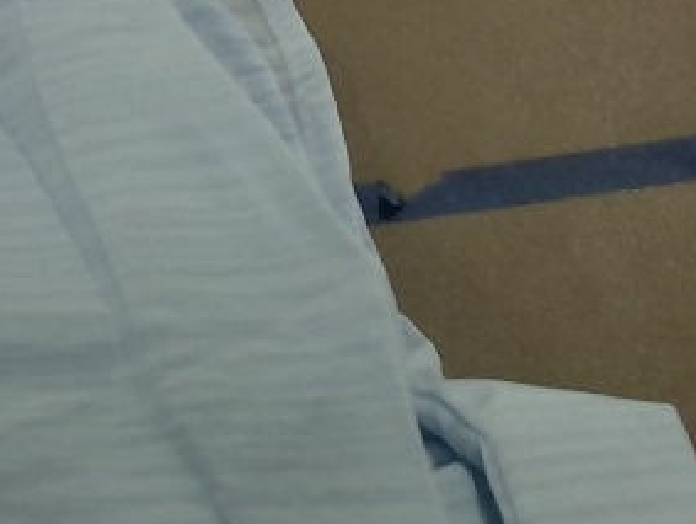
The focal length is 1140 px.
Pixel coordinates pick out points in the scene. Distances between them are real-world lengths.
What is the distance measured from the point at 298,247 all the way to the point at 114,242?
0.113ft

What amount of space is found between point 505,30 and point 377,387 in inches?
3.47

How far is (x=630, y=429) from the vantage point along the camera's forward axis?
0.186 meters

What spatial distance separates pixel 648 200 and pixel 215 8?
98mm

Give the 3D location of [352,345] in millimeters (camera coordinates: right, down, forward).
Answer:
(1, 14, 195)

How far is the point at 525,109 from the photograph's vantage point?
22.6 centimetres

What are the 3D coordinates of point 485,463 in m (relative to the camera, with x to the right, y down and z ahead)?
(0.022, 0.033, 0.183)

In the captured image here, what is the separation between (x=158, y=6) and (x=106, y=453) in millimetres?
98

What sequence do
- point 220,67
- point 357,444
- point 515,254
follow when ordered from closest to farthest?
point 357,444 < point 515,254 < point 220,67

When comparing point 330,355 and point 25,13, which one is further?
point 25,13

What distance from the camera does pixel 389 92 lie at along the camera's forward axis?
0.231 metres

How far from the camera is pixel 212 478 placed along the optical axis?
7.27 inches

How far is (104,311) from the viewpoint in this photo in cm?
20.3

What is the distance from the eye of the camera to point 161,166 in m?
0.218

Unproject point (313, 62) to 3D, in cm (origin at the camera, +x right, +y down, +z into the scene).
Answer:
(-0.7, -4.0, 23.1)

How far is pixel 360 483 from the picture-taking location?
181mm

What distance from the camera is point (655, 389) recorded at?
0.632 ft

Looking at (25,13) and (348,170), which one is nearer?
(348,170)

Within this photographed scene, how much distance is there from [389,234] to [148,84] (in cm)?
5.8

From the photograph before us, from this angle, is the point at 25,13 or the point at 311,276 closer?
the point at 311,276

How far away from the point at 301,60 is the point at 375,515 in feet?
0.321

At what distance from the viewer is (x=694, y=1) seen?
0.238 m

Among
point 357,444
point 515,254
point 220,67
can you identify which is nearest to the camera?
point 357,444
